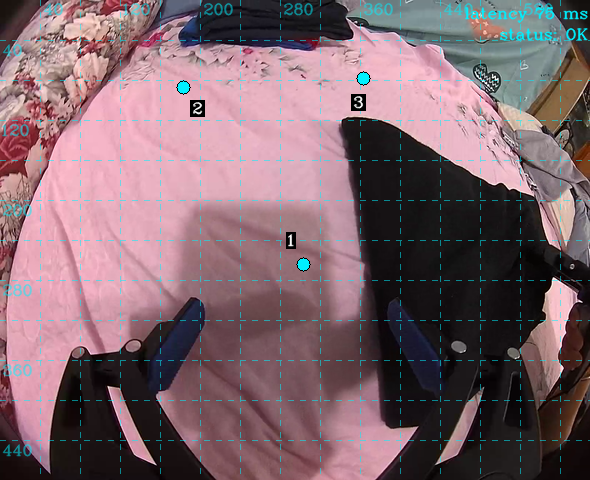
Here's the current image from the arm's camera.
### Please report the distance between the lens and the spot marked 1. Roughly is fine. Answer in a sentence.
The spot marked 1 lies at roughly 14 centimeters from the camera.

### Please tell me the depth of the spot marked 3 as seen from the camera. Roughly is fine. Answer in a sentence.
From where the picture was taken, the spot marked 3 is about 26 centimeters away.

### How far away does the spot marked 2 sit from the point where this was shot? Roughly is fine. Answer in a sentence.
Along the camera's viewing axis, the spot marked 2 is 19 centimeters out.

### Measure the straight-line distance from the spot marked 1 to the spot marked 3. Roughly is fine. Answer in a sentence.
The direct distance between the spot marked 1 and the spot marked 3 works out to 28 centimeters.

